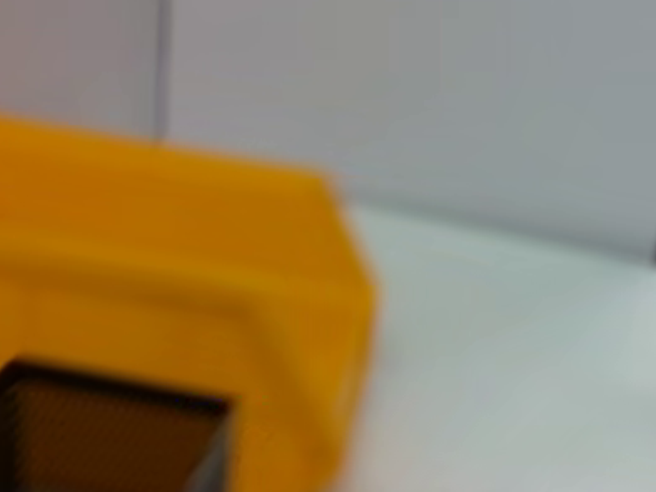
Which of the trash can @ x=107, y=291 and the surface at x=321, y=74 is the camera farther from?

The farther one is the surface at x=321, y=74.

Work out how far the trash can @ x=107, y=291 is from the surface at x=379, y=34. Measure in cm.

43.5 centimeters or so.

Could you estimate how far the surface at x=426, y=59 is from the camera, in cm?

About 75.5 centimeters from the camera.

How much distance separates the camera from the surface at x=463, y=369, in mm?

Around 578 millimeters.

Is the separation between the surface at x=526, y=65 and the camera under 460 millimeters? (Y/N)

N

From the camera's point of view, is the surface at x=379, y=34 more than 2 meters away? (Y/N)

N

